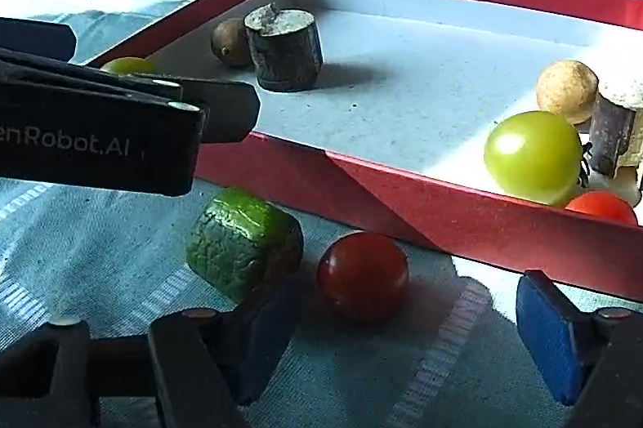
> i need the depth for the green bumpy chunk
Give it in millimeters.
172 millimeters
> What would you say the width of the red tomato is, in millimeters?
27 millimeters
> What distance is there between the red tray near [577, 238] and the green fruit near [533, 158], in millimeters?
36 millimeters
